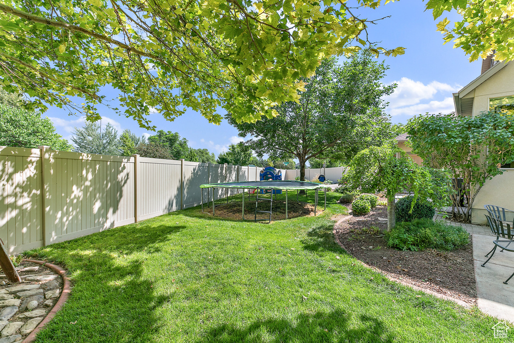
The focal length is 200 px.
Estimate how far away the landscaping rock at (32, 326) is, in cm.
196.4
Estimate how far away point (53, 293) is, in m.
2.47
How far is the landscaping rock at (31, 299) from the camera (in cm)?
234.2
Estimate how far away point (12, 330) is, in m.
1.93
